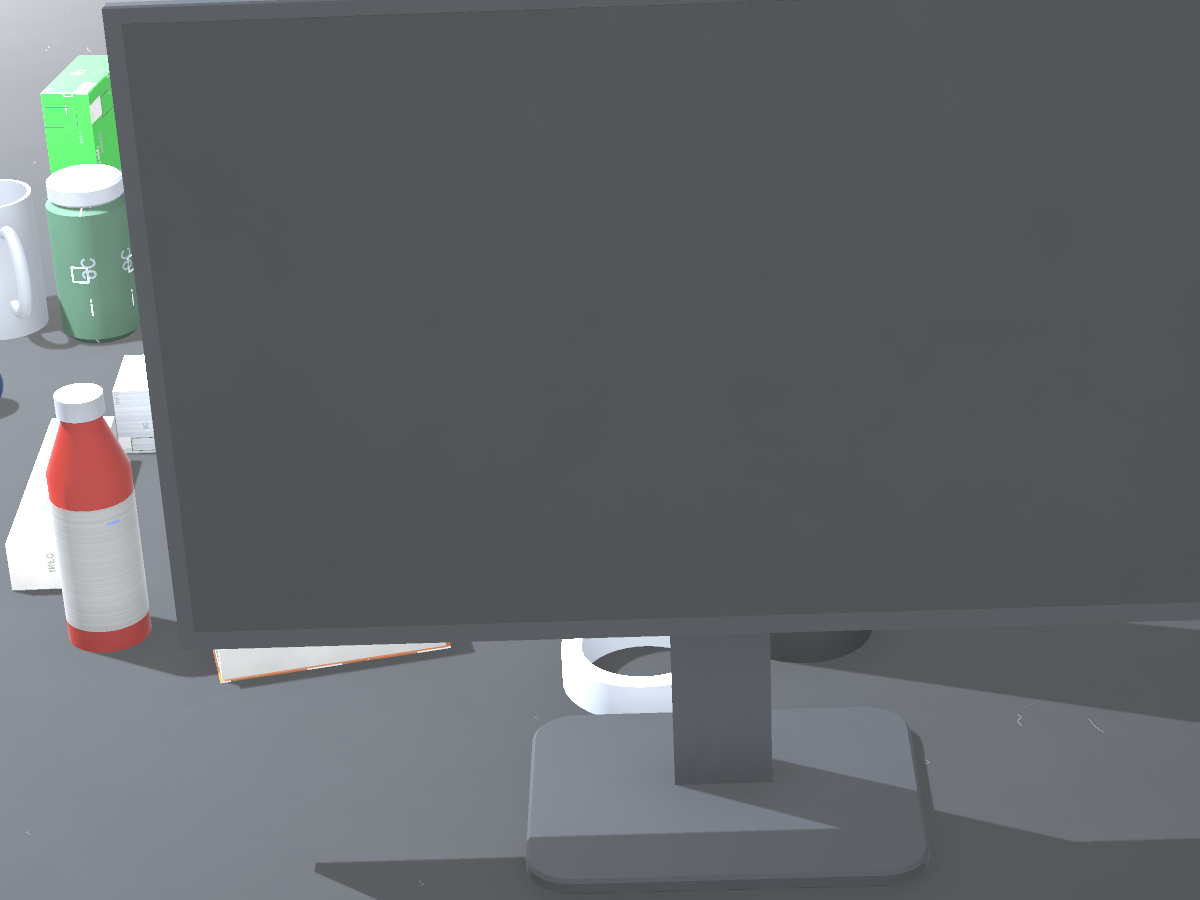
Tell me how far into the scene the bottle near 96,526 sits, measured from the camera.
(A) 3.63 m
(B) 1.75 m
B
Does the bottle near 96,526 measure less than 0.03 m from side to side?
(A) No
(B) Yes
A
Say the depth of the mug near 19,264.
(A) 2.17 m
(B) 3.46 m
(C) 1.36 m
A
